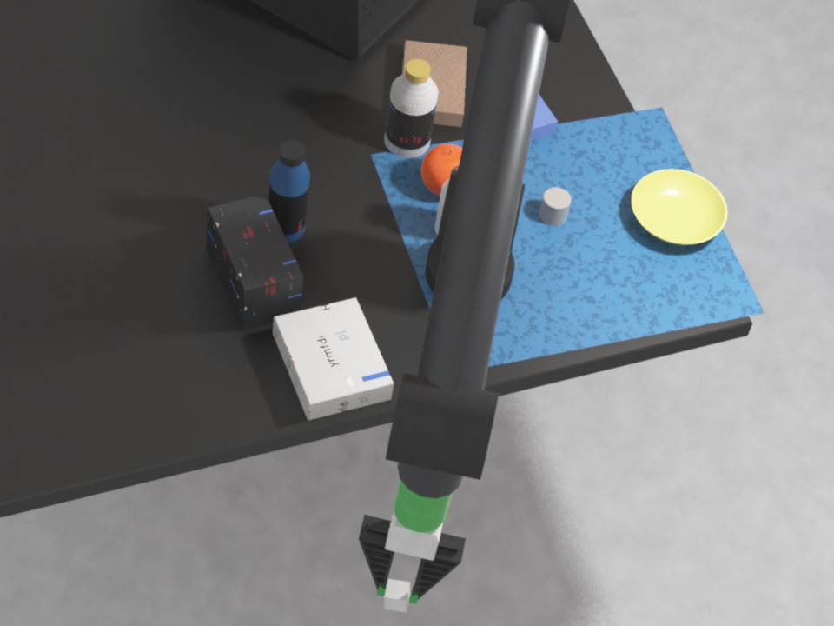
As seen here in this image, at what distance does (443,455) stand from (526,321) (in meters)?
0.65

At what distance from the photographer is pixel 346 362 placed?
2.30 metres

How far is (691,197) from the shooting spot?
100.13 inches

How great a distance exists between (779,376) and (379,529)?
1.50 meters

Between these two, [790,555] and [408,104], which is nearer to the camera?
[408,104]

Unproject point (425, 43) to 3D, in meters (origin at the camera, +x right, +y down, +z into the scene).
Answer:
(0.011, -0.350, 2.631)

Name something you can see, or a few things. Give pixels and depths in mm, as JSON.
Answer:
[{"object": "bottle", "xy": [290, 189], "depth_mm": 2362}]

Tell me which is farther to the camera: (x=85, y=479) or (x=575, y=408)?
(x=575, y=408)

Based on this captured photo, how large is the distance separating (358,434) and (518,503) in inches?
10.68

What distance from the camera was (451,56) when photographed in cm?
262.2

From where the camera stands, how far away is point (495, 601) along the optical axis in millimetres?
2995

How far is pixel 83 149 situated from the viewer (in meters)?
2.50

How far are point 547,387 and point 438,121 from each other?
2.553ft

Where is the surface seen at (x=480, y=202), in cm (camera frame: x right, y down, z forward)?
(5.8, -10.1, 185.3)

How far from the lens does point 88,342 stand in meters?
2.32

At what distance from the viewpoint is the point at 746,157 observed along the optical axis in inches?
141.22

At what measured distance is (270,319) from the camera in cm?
235.9

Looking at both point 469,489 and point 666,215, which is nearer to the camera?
point 666,215
